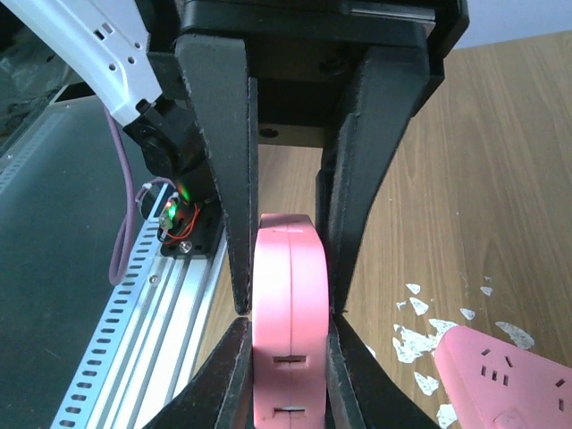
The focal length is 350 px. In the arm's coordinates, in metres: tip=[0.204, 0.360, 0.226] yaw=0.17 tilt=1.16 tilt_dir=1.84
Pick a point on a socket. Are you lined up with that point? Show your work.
Socket: pixel (501, 386)
Where the gripper would land if it went straight down: (289, 336)
Offset right in the picture ≈ 0.094 m
Offset up in the picture ≈ 0.017 m (as if seen from straight overhead; perspective puts the point's pixel below the landing spot)
Picture right, in the arm's axes = (cos(yaw), sin(yaw)) = (cos(0.17), sin(0.17)) = (0.986, 0.169)
Picture up, in the arm's axes = (-sin(yaw), cos(yaw)) = (-0.169, 0.986)
Move = offset right * picture right + offset up * picture up = 0.094 * (0.986, 0.169) + 0.017 * (-0.169, 0.986) = (0.090, 0.033) m
Target = tip + move = (0.204, 0.360) + (0.090, 0.033) = (0.294, 0.393) m
Distance to move = sqrt(0.090^2 + 0.033^2) = 0.096 m
Lined up (within 0.02 m)? 0.096 >= 0.02, so no
